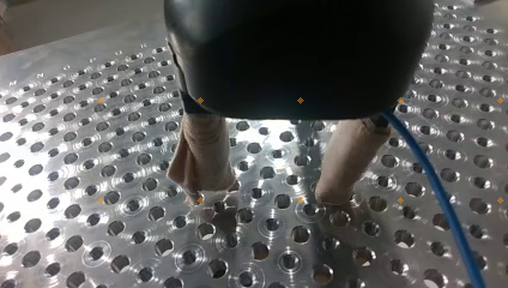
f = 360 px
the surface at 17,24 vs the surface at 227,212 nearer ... The surface at 227,212
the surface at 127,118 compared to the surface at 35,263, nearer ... The surface at 35,263
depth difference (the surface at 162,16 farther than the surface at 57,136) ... 93 millimeters
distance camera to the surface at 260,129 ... 215 millimeters
